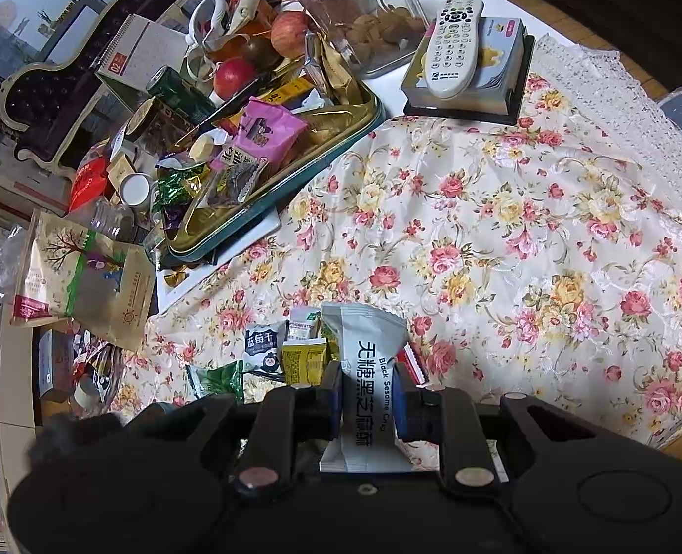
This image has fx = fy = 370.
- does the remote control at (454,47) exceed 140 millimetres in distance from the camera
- yes
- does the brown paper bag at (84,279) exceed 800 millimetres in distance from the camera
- no
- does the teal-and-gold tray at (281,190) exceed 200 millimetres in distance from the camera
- yes
